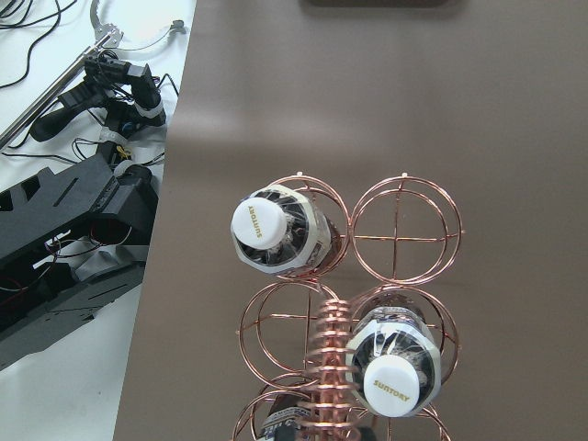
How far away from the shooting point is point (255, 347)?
1.700ft

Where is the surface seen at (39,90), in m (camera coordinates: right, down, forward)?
(-0.437, -0.227, 0.729)

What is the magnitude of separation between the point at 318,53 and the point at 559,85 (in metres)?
0.293

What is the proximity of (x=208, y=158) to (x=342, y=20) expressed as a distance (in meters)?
0.250

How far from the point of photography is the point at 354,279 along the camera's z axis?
1.679 feet

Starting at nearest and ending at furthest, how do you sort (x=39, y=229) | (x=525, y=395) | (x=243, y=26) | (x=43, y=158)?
(x=525, y=395), (x=39, y=229), (x=243, y=26), (x=43, y=158)

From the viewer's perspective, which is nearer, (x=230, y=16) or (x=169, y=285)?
(x=169, y=285)

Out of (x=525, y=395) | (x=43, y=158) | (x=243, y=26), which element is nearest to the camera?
(x=525, y=395)

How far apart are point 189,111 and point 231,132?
2.58 inches

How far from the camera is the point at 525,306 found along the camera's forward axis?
0.480 m

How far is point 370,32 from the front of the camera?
1.795 ft

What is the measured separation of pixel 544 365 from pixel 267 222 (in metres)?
0.375

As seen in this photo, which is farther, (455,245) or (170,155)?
(170,155)

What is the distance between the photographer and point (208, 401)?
1.700 ft

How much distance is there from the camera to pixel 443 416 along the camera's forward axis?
0.478 m

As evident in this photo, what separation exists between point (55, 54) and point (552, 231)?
31.68 inches

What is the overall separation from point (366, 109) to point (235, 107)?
0.169 metres

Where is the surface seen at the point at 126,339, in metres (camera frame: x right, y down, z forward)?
(-0.253, 0.176, 0.644)

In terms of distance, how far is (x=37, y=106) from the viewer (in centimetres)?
68.2

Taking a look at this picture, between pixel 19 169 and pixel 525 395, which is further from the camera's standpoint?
pixel 19 169

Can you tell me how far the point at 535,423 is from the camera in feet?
1.519

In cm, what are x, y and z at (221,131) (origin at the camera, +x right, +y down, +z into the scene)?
(-9.5, -11.9, 55.8)

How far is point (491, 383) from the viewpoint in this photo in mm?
475
